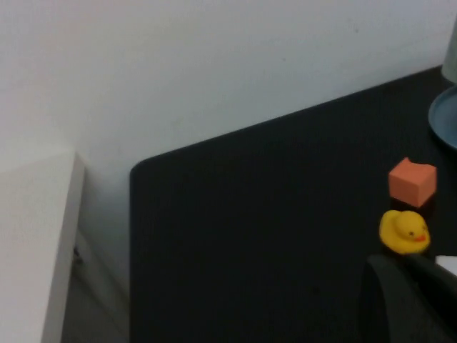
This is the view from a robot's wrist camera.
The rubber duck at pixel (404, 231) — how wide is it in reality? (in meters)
0.053 m.
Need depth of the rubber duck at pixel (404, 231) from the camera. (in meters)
0.473 m.
